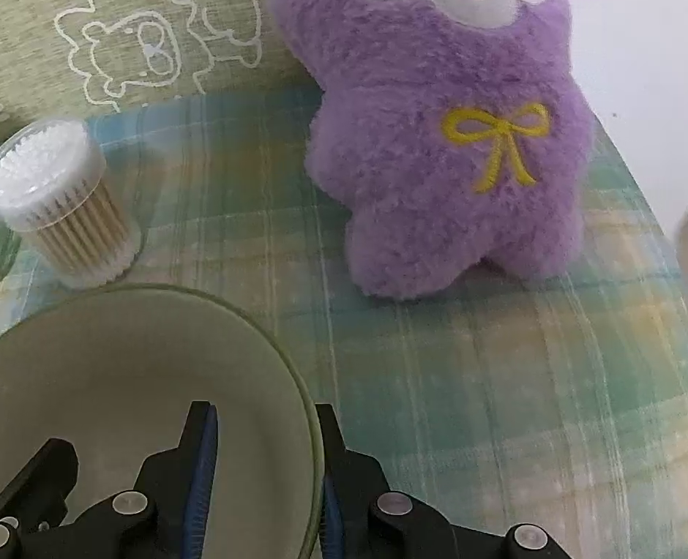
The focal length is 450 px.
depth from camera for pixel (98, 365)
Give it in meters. I'd estimate 0.130 m.
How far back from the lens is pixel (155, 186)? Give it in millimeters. About 239 mm.
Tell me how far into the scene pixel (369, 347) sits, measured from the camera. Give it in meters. The camera is 0.188 m from pixel (369, 347).
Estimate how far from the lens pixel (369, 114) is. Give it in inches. It's roughly 6.2 in from the lens.
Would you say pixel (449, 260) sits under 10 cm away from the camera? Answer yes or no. no
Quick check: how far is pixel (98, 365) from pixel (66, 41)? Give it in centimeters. About 21.5 cm.
